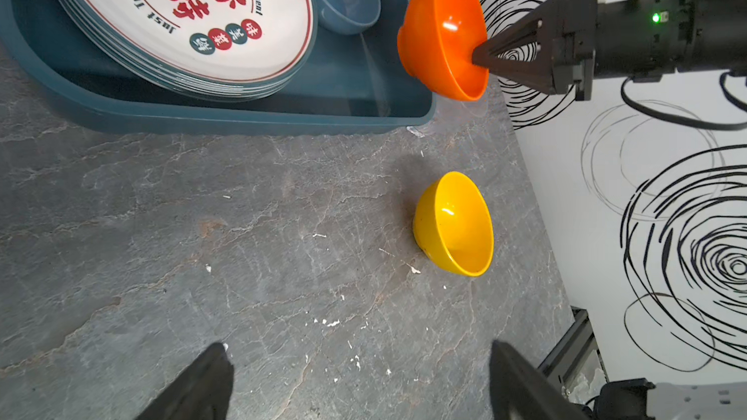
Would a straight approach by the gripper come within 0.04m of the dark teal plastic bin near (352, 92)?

yes

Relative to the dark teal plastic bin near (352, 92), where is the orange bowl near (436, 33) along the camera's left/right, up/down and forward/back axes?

right by 0.070m / up by 0.017m / back by 0.131m

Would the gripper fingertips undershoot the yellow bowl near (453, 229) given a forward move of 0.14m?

yes

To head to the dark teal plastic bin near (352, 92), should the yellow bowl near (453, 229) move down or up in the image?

up

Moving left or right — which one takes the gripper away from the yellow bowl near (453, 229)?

left

